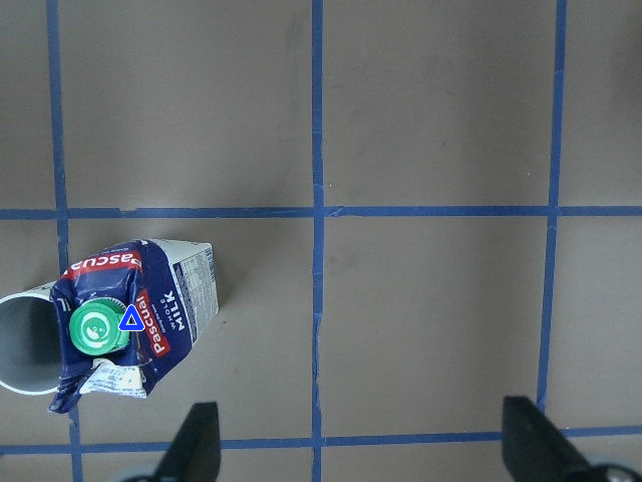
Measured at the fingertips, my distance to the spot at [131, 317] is 16.9 cm.
